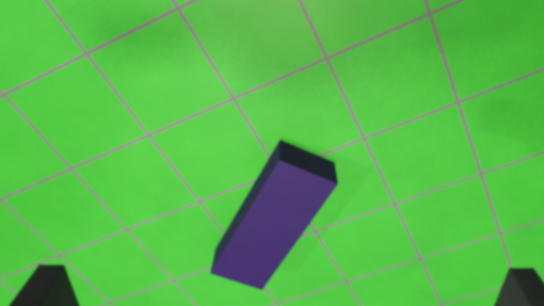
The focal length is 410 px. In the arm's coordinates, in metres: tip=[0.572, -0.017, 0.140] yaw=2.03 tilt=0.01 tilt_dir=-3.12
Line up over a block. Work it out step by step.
Block: at (274, 215)
Where the gripper would land: (288, 70)
Offset right in the image ≈ -0.006 m
Offset up in the image ≈ -0.078 m
Image right, in the arm's axes = (cos(yaw), sin(yaw)) = (cos(2.03), sin(2.03)) = (-0.443, 0.896)
Image up, in the arm's axes = (-sin(yaw), cos(yaw)) = (-0.896, -0.443)
Move = offset right · image right + offset up · image up = -0.006 · (-0.443, 0.896) + (-0.078) · (-0.896, -0.443) = (0.073, 0.029) m
Goal = tip + move = (0.572, -0.017) + (0.073, 0.029) = (0.645, 0.012) m
Length of the move = √(0.073² + 0.029²) = 0.079 m
Already lined up (within 0.02 m)? 0.079 ≥ 0.02, so no
